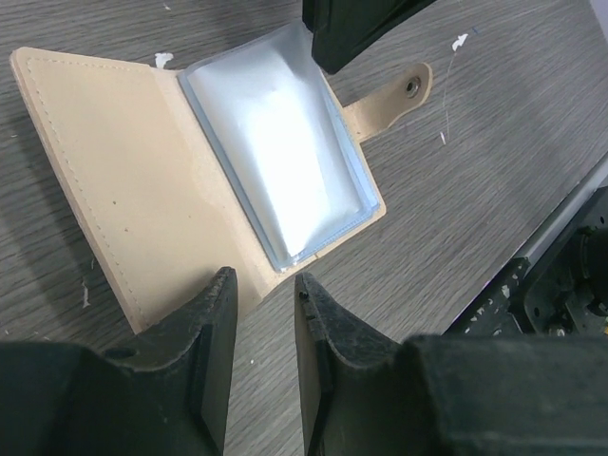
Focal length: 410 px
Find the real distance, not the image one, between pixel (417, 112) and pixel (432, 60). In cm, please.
About 5 centimeters
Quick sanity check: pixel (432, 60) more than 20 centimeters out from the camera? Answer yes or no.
Yes
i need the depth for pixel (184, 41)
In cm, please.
About 18 centimeters
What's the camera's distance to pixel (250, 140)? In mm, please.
About 174 millimeters
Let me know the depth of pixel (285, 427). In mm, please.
About 175 millimeters
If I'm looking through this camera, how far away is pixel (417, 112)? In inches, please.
About 11 inches
